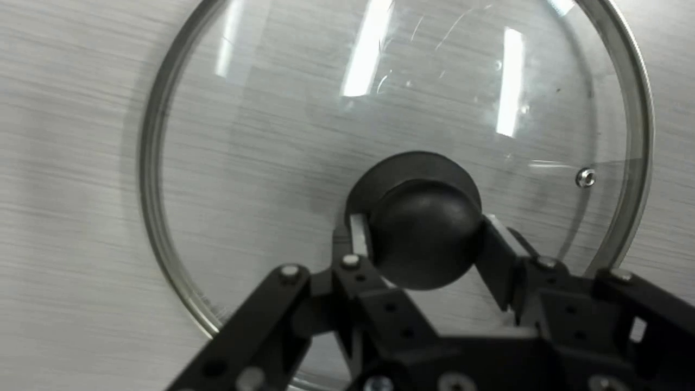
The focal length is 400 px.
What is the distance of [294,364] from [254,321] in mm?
25

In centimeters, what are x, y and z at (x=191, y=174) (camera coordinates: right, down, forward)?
(-7.5, -1.1, 19.0)

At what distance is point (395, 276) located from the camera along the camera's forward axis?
0.500 feet

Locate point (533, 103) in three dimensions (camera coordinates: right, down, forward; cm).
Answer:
(9.1, -4.6, 19.6)

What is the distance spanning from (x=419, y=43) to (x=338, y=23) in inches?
1.49

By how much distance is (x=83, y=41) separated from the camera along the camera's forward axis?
16.8 centimetres

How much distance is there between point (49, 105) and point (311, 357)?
18.2 cm

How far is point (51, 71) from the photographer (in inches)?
6.70

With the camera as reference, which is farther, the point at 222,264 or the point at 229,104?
the point at 222,264

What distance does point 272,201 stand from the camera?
0.650 ft

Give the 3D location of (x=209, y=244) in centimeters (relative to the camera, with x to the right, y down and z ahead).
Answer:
(-7.1, 2.4, 20.3)

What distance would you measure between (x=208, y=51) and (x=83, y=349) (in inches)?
6.89

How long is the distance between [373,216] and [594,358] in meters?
0.084

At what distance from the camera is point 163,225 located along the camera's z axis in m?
0.196

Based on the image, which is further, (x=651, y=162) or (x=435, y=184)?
(x=651, y=162)

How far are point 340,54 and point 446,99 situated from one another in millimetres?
54

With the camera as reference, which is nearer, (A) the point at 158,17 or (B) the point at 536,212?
(A) the point at 158,17

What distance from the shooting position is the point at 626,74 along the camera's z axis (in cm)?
18.7

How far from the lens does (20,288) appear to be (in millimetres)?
202

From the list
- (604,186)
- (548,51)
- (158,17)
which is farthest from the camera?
(604,186)

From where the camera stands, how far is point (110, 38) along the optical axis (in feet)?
0.553

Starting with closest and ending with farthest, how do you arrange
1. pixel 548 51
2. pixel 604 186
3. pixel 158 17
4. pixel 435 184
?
pixel 435 184 → pixel 158 17 → pixel 548 51 → pixel 604 186

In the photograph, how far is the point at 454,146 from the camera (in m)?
0.198
